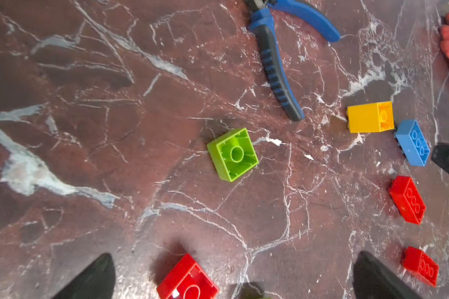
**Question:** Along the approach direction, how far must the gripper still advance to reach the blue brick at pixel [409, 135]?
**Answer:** 0.250 m

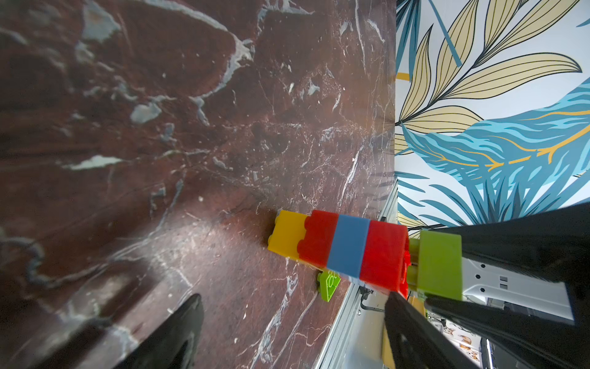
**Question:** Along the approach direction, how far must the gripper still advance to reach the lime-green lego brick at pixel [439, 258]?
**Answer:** 0.021 m

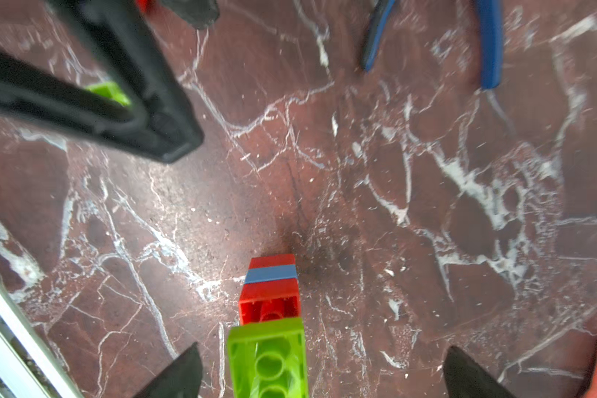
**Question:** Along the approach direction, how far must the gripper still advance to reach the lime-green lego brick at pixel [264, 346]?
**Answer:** 0.010 m

